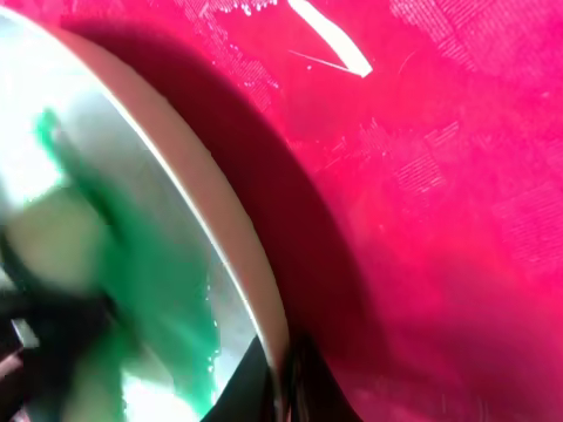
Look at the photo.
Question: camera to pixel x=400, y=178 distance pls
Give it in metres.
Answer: around 0.067 metres

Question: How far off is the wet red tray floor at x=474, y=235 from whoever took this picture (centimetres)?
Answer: around 6.3 centimetres

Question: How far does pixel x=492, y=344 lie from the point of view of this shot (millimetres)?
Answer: around 67 millimetres

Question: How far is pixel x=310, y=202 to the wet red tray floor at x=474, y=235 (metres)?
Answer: around 0.032 metres

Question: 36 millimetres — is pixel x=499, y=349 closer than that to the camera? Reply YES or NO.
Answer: NO

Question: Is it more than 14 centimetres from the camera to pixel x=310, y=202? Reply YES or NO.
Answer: NO

